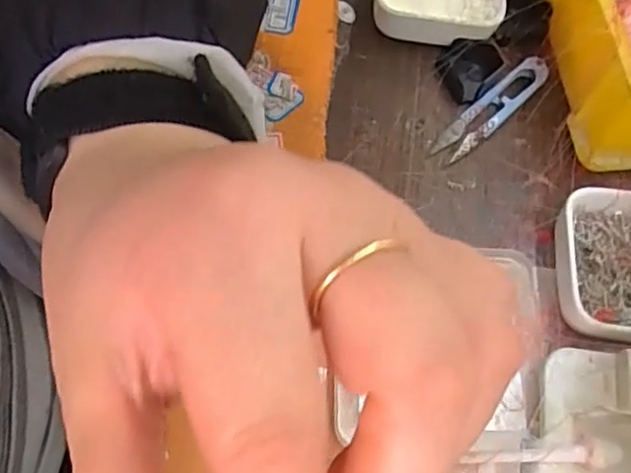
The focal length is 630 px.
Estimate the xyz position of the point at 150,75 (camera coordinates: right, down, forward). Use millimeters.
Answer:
(-49, -48, 193)

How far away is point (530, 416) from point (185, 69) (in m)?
0.23

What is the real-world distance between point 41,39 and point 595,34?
0.28 meters

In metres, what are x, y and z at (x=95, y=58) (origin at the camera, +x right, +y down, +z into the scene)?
(-0.063, -0.051, 0.188)

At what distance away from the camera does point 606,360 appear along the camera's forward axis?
309 mm

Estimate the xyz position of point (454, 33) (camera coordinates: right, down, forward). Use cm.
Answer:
(8.8, -12.7, 39.6)

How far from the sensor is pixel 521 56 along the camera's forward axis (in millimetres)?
405

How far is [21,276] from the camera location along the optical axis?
0.32 meters

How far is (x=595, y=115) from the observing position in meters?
0.36

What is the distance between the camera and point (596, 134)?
1.198ft

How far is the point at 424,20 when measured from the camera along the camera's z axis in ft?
1.29

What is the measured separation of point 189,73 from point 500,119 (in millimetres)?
249

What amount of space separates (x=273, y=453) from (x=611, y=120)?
32.8cm

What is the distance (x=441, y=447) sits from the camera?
0.10 metres

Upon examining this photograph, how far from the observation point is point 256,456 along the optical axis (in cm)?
9.7

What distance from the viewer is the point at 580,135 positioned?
0.37 meters
